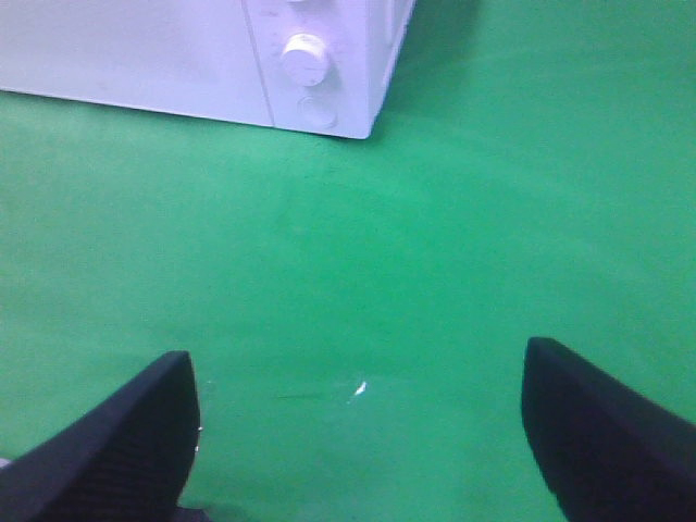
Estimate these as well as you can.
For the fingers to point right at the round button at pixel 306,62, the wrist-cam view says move up.
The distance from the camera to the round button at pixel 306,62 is 16.4 inches.
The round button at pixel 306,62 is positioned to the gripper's left.
